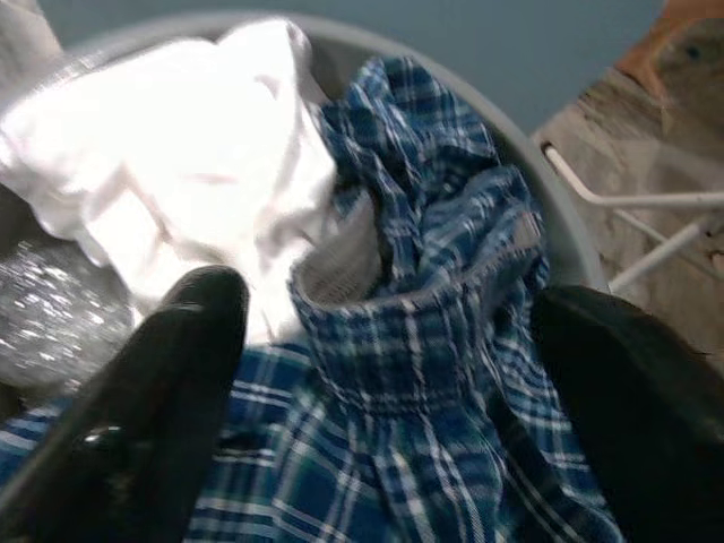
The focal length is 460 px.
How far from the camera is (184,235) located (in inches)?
7.87

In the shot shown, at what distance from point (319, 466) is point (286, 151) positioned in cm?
12.8

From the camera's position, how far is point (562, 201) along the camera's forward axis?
249 millimetres

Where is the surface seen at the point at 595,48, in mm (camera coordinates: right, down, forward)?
(152, -145, 299)

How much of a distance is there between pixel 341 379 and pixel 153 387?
2.84 inches

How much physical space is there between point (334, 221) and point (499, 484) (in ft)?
0.406

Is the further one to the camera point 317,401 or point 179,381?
point 317,401

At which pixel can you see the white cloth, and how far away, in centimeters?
[194,169], 20.2 centimeters

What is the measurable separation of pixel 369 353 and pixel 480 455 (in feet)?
0.139

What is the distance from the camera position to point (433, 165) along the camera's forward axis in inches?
8.59

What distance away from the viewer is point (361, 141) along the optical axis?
0.669ft

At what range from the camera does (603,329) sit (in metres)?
0.076

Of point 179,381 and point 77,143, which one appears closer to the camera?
point 179,381

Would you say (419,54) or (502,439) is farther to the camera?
(419,54)

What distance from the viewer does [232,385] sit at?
0.301 feet

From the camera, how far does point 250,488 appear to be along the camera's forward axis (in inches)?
4.97

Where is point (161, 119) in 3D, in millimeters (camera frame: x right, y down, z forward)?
(-93, -69, 211)

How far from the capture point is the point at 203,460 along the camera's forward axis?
74 mm
